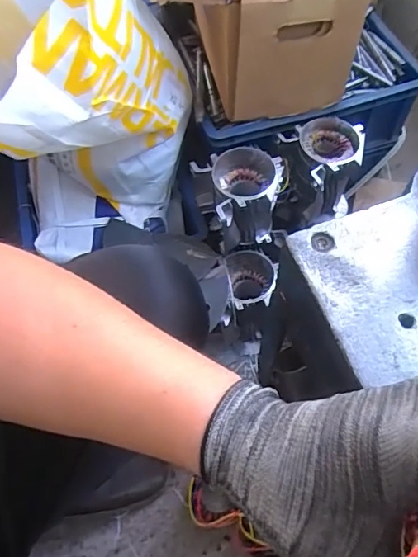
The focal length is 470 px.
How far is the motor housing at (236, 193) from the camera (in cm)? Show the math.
Endpoints: (232, 148), (232, 250)
Physical size: about 16.4 cm
Size in the image = 250 - 148 = 102 px
Depth = focal length * physical size / size in the image = 470 * 16.4 / 102 = 75.6 cm
